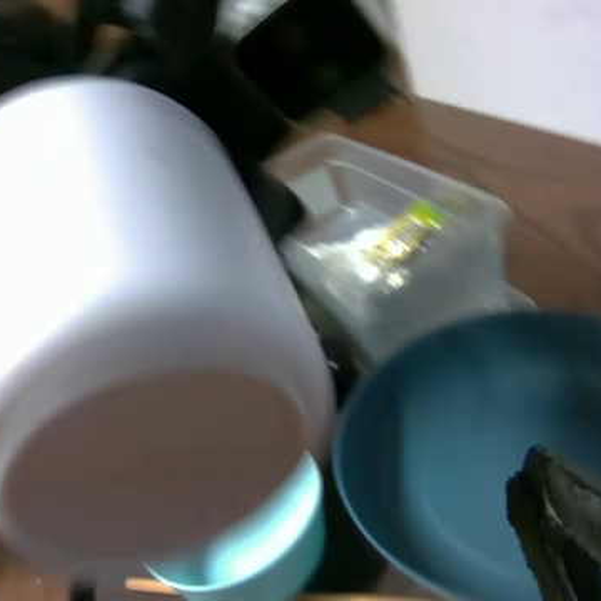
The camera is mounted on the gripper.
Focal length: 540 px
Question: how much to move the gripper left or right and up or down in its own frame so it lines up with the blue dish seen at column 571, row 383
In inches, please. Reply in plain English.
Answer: Move 8.3 inches to the right and 4.7 inches down.

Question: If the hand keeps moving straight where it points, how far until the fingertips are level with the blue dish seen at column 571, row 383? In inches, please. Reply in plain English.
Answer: Estimated 8.6 inches.

